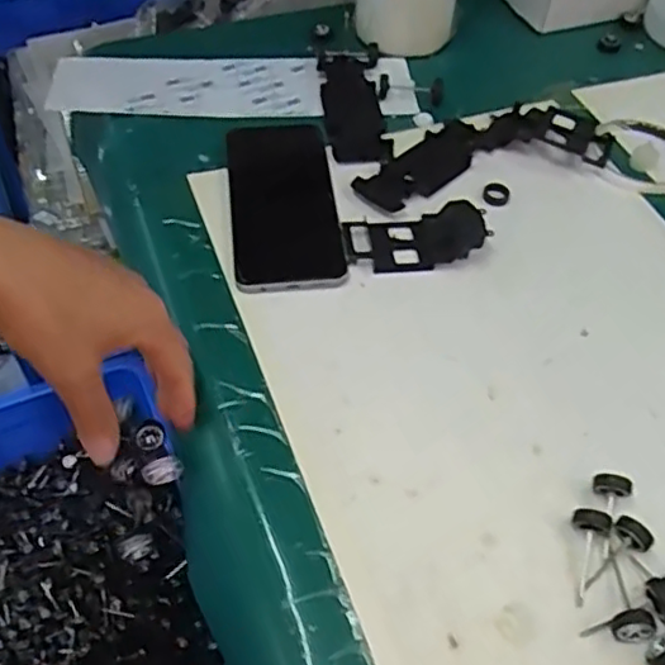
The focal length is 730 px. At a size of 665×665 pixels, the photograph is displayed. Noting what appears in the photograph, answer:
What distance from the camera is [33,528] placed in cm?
89.4

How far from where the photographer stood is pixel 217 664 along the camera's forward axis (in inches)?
33.98

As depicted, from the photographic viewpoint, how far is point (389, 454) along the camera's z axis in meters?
0.412

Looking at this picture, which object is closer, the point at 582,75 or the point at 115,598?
the point at 582,75

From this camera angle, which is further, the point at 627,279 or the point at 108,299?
the point at 627,279

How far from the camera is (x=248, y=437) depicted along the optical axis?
1.353 feet

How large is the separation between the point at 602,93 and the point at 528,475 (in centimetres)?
37.8

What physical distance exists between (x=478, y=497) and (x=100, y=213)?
569mm

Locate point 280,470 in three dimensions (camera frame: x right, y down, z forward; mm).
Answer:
(-28, 75, 401)

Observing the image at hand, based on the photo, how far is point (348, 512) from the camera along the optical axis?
38.6 cm

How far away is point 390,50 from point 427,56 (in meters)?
0.038

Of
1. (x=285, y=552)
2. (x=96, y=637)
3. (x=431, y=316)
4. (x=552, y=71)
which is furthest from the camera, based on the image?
(x=96, y=637)

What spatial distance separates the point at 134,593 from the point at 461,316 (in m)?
0.541

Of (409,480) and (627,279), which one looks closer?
(409,480)

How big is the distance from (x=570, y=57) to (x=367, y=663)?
55.6 centimetres

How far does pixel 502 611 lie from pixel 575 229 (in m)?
0.281

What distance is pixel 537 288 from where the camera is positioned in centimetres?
48.8

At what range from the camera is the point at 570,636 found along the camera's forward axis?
0.355 meters

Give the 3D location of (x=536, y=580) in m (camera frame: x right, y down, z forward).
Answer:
(0.103, 0.125, 0.370)

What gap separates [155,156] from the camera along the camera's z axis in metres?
0.566

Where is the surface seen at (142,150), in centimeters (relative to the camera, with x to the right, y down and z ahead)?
(-14.8, -14.2, 57.1)

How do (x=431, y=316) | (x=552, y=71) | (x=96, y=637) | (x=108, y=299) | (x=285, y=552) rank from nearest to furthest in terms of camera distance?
1. (x=108, y=299)
2. (x=285, y=552)
3. (x=431, y=316)
4. (x=552, y=71)
5. (x=96, y=637)

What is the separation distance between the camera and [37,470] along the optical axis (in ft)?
3.336
